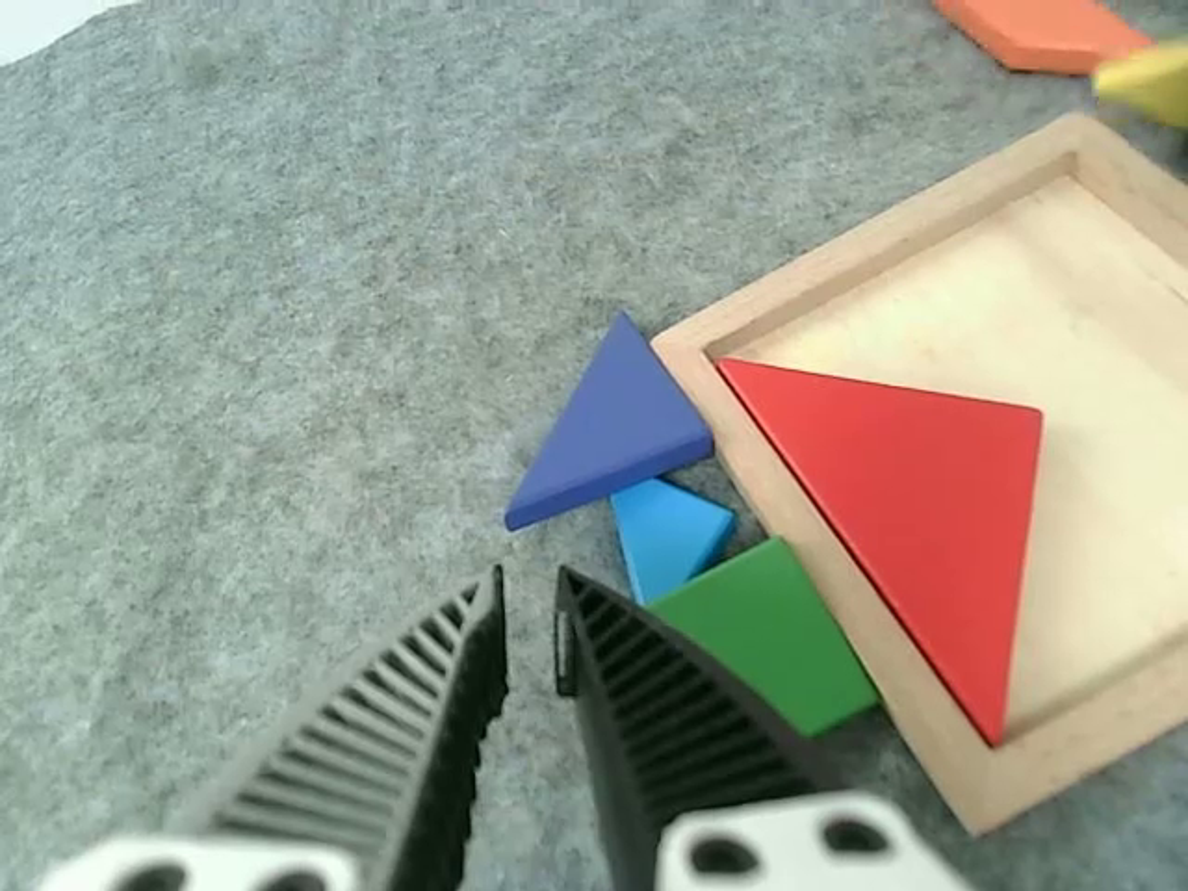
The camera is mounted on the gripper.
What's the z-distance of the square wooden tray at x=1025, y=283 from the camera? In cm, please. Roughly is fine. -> ~20 cm.
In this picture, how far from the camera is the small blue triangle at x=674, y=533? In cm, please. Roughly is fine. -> ~18 cm.
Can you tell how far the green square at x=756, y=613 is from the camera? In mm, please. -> ~163 mm.
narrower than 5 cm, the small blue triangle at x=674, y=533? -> Yep.
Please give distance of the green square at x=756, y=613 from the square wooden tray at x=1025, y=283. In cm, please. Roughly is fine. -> ~11 cm.
